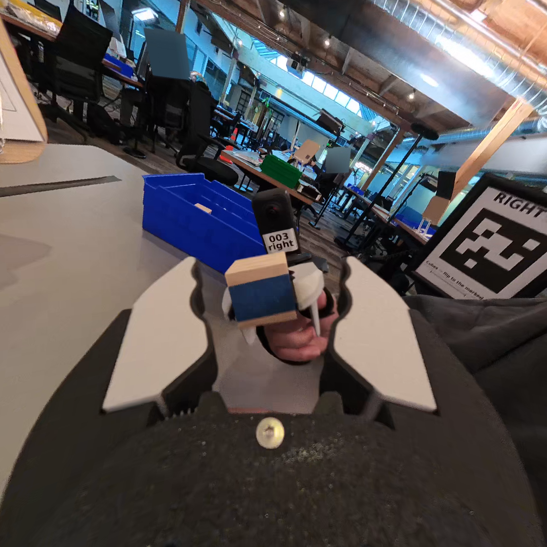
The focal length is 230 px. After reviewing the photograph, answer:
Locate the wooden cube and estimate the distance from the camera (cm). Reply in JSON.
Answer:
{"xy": [261, 288], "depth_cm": 14.4}

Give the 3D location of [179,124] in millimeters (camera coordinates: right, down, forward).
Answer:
(-1396, -2216, 3423)

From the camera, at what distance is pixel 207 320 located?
34.3 cm

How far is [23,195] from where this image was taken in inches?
14.63

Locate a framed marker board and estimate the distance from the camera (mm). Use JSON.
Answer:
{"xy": [500, 249], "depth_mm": 544}

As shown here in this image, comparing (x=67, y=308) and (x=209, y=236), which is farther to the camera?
(x=209, y=236)

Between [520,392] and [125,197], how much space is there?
2.450 feet

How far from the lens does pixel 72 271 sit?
0.992 feet

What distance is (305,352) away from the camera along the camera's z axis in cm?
24.8

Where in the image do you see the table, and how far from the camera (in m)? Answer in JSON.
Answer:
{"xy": [73, 266], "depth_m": 0.310}

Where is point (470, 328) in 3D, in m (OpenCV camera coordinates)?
(0.312, 0.087, 0.363)

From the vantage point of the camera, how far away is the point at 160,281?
0.335ft

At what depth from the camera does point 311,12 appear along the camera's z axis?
10.199 ft

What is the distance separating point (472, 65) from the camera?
268.5 cm

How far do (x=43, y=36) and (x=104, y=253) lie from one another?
2.740 meters

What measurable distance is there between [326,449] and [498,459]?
0.121ft

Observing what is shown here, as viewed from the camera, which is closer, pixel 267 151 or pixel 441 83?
pixel 267 151

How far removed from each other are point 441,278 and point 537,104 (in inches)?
158.26

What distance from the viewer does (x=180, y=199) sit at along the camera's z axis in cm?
39.0

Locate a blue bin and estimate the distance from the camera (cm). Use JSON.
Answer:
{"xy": [201, 216], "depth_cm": 39.6}

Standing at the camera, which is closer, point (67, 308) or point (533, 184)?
point (67, 308)
